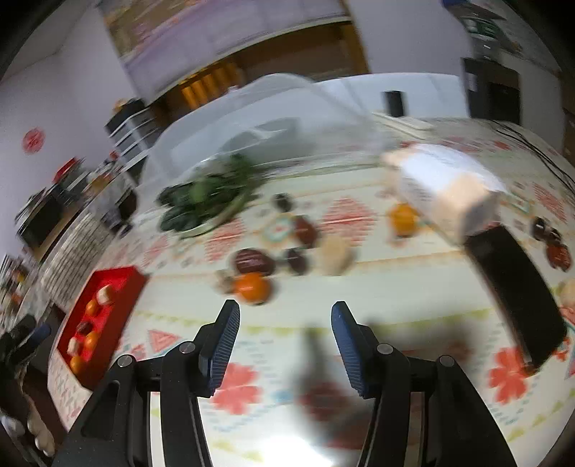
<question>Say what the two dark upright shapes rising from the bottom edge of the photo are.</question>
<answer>They are the two fingers of the gripper.</answer>
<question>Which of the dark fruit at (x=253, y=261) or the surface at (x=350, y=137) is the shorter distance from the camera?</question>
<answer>The dark fruit at (x=253, y=261).</answer>
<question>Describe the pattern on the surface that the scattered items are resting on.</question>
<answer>It has a repeated pattern of reddish and purplish flower-like clusters on a pale background.</answer>
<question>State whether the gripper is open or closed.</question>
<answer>The gripper is open, with a clear gap between its two fingers.</answer>
